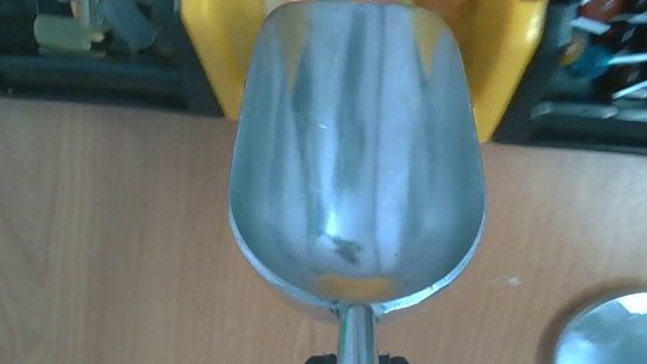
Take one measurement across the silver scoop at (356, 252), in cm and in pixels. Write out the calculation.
Actual span ≈ 5.0 cm
Opposite edges: (241, 246), (470, 258)
Span in pixels = √((470 − 241)² + (258 − 246)²) = 229 px
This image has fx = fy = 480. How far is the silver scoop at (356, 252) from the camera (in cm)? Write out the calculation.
Distance from the camera = focal length × actual span ÷ span in pixels = 480 × 5.0 ÷ 229 = 10.5 cm
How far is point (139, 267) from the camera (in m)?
0.281
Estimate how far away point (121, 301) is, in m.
0.288
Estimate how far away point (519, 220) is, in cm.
25.4
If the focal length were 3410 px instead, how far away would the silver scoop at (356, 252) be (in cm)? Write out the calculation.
Distance from the camera = focal length × actual span ÷ span in pixels = 3410 × 5.0 ÷ 229 = 74.5 cm
